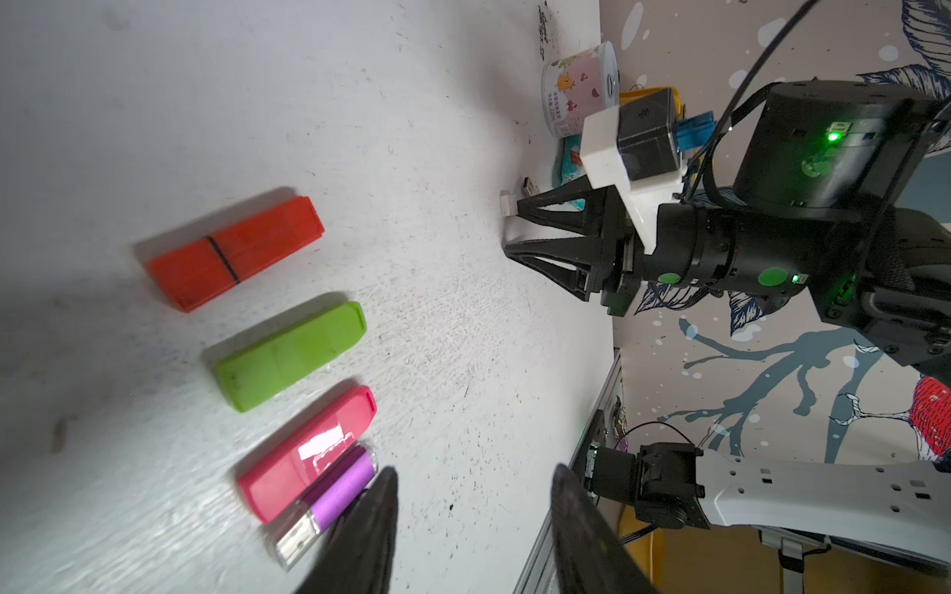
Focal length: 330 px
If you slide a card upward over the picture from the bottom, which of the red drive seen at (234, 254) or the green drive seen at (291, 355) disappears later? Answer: the red drive
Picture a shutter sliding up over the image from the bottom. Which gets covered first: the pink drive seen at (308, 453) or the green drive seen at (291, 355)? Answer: the pink drive
